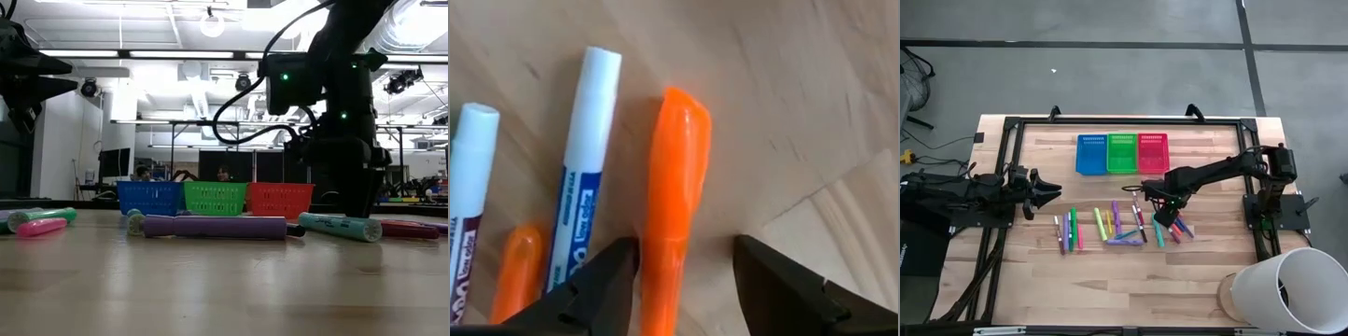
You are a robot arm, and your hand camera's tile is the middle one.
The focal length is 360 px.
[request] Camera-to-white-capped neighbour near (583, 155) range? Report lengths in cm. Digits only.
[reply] 8.6
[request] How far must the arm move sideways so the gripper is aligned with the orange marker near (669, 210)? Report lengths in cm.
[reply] left: 0.6
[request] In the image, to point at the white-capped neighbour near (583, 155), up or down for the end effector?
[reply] up
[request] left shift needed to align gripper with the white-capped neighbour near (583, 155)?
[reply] Yes.
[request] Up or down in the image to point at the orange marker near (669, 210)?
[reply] up
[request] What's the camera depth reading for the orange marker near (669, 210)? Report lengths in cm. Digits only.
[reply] 9.1
